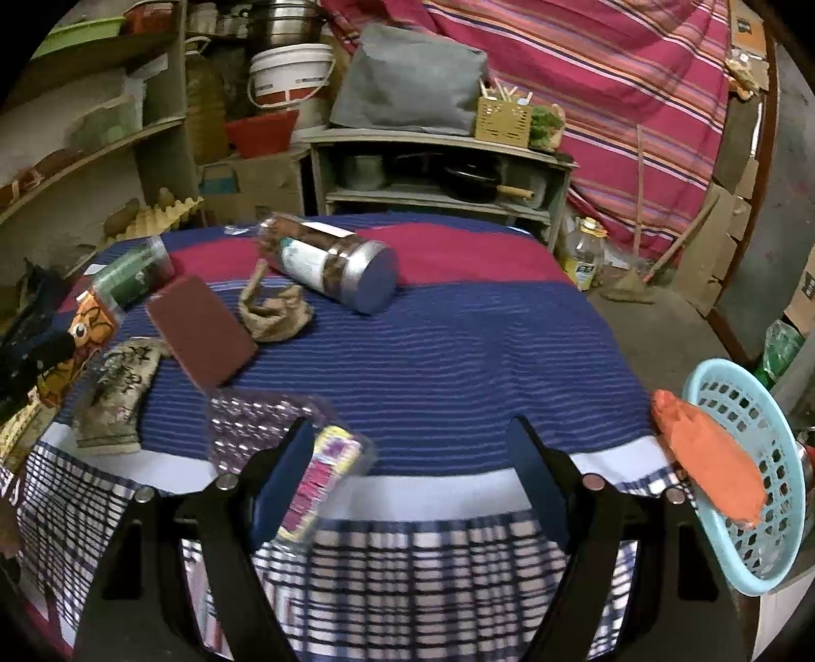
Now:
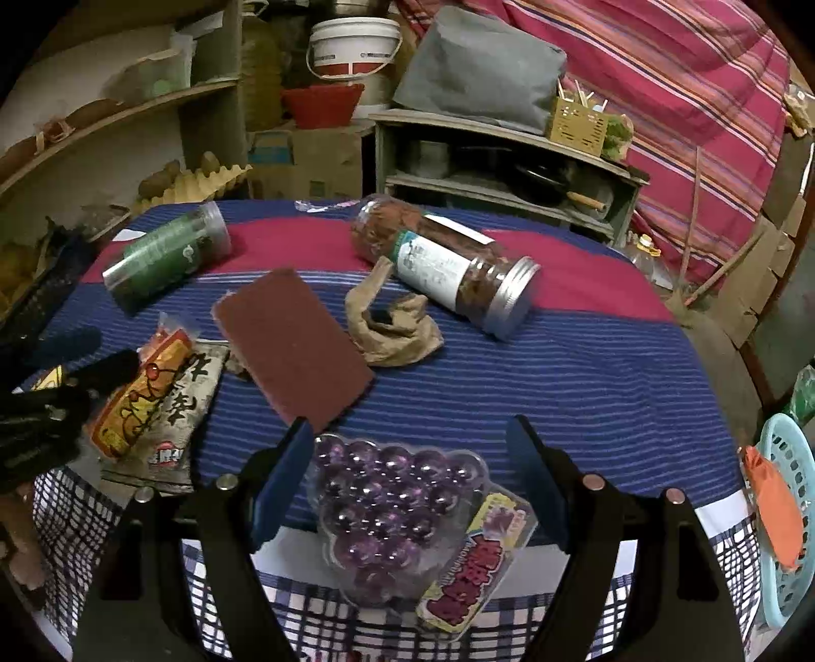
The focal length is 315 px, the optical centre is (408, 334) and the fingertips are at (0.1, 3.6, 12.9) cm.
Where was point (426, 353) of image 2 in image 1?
[298, 328]
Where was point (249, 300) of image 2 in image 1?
[167, 301]
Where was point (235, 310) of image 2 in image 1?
[159, 308]
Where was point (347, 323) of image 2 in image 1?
[239, 311]
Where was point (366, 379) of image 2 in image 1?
[251, 351]
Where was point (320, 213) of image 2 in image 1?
[242, 234]
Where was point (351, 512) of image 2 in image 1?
[226, 439]
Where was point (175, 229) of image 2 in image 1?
[129, 259]
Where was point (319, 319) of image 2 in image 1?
[215, 309]
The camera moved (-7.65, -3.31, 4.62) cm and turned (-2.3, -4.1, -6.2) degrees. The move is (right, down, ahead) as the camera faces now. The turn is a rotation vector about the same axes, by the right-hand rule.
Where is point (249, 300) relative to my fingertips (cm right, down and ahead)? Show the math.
Same point in image 1: (167, 301)
Lens distortion: too large to triangulate
Estimated depth ≈ 14.3 cm
Right of the camera ≈ -8.0 cm
Down from the camera ≈ -1.7 cm
Offset = (right, down, depth) - fingertips = (-8.0, -1.7, 14.3) - (0.1, 3.6, 12.9) = (-8.1, -5.3, 1.4) cm
Would closing now pinch that exact spot? no
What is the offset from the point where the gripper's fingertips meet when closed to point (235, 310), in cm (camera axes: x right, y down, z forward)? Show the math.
Same point in image 1: (159, 308)
Lens distortion: too large to triangulate
Estimated depth ≈ 13.8 cm
Right of the camera ≈ -8.5 cm
Down from the camera ≈ -1.1 cm
Offset = (right, down, depth) - fingertips = (-8.5, -1.1, 13.8) - (0.1, 3.6, 12.9) = (-8.6, -4.7, 0.9) cm
Would closing now pinch that exact spot? no
